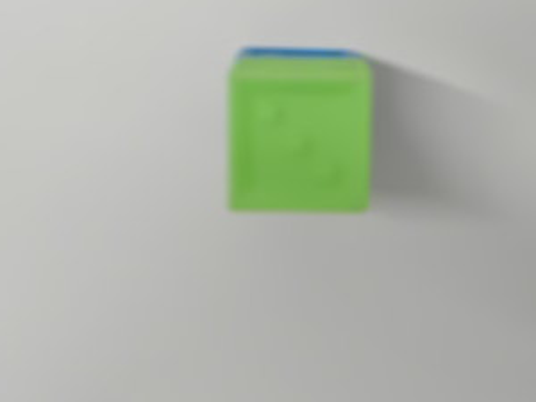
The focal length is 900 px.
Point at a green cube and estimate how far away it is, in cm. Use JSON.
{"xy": [299, 100], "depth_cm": 33.5}
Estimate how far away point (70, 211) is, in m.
0.452
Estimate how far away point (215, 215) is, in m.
0.452
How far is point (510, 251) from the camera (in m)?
0.458
